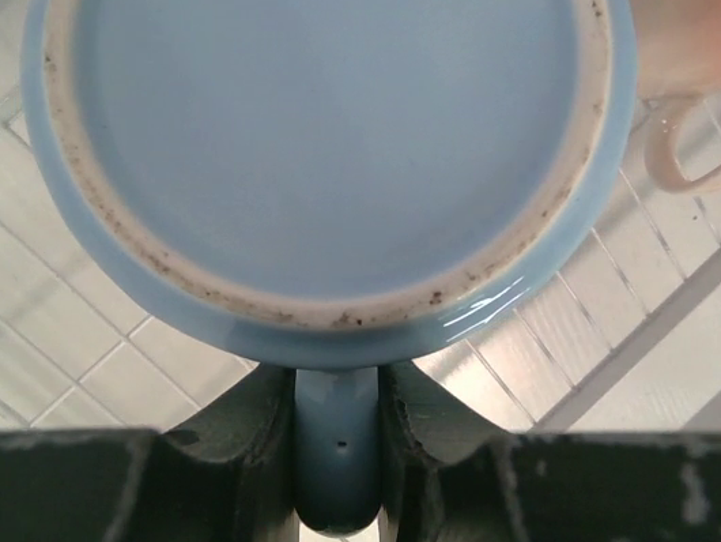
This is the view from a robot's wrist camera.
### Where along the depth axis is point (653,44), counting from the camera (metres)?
0.196 m

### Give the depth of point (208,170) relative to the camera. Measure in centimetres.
8.9 cm

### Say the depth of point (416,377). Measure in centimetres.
10.3 cm

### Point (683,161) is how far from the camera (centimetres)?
30.0 cm

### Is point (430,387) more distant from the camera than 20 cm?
nope

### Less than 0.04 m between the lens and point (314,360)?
nope

